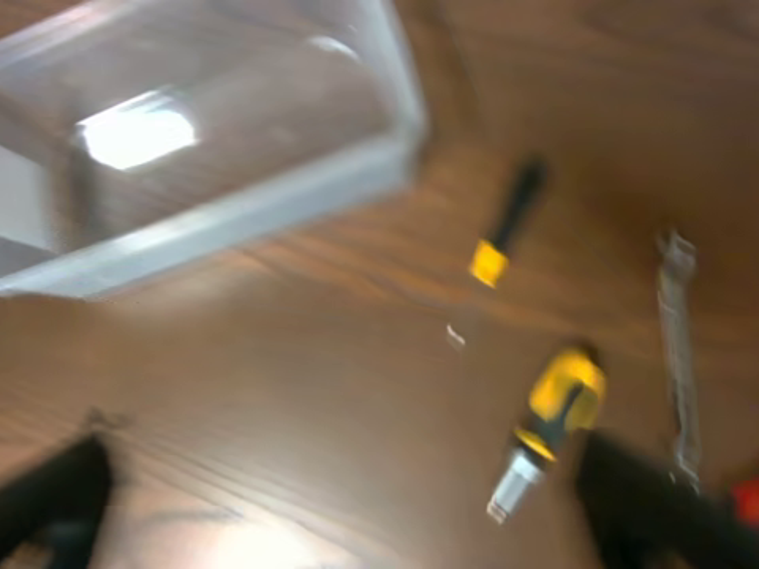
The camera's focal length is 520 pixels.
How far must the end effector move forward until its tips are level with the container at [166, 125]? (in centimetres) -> Around 39.6cm forward.
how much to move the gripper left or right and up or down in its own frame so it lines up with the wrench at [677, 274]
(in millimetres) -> To center the wrench at [677, 274] on the tool axis, the gripper moves 230mm to the right and 69mm down.
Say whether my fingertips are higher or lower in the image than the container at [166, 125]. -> The fingertips are lower in the image.
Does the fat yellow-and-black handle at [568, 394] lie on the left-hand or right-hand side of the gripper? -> Right, as far as I can tell.
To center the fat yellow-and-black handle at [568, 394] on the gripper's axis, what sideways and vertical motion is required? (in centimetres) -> It's 14.3cm to the right and 12.7cm down in the gripper's frame.
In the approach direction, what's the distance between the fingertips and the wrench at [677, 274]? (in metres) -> 0.251m ahead.
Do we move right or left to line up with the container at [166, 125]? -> Left, that's it.
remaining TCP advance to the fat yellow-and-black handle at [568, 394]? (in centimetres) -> Estimated 19.4cm.
